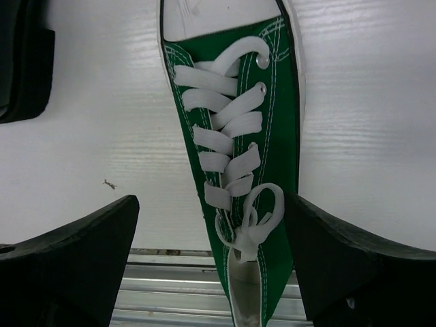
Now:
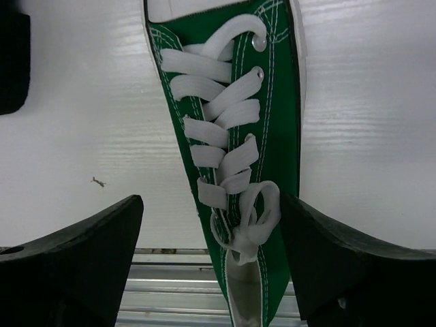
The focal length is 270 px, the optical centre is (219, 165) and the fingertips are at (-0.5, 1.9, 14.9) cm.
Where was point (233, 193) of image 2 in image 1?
[236, 196]
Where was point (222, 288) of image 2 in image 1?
[224, 286]
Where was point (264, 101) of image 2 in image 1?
[266, 113]
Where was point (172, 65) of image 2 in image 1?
[184, 79]
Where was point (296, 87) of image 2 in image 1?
[295, 101]
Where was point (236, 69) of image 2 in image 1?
[241, 84]
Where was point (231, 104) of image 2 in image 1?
[237, 115]
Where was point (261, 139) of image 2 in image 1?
[263, 147]
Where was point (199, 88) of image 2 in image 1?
[208, 101]
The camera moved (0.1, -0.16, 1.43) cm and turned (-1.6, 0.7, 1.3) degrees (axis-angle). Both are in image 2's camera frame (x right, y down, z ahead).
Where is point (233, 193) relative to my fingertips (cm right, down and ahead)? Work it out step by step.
Same point in image 1: (236, 196)
Lens distortion: small
Corrected for the turn = (236, 196) rotated by (1.6, -0.7, -1.3) degrees = (233, 188)
Shift in y = 188 - 193 = -5 px, too small to triangulate
Depth ≈ 13.4 cm
Right of the camera = (x - centre x) × depth / focal length = (233 - 219) × 13.4 / 270 = 0.7 cm
Down from the camera = (y - centre y) × depth / focal length = (193 - 165) × 13.4 / 270 = 1.4 cm
Offset = (right, down, depth) - fingertips = (0.7, 1.4, 13.4) - (-0.5, 1.9, 14.9) = (1.2, -0.5, -1.5) cm
Between the fingers? maybe
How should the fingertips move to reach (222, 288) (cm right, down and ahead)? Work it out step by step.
Same point in image 1: (224, 286)
Lens distortion: small
Corrected for the turn = (224, 286) rotated by (1.6, -0.7, -1.3) degrees = (223, 277)
Shift in y = 277 - 288 = -11 px
Pixels from centre = 277 - 165 = 112 px
Depth = (focal length × move down - pixels from centre × move ahead) / shift = (270 × (-0.16) - 112 × 1.43) / (-11) = (-43.2 - 160.16) / (-11) = -203.36 / (-11) = 18.5 cm
Right of the camera = (x - centre x) × depth / focal length = (222 - 219) × 18.5 / 270 = 0.2 cm
Down from the camera = (y - centre y) × depth / focal length = (288 - 165) × 18.5 / 270 = 8.4 cm
Offset = (right, down, depth) - fingertips = (0.2, 8.4, 18.5) - (-0.5, 1.9, 14.9) = (0.7, 6.5, 3.6) cm
Between the fingers? no
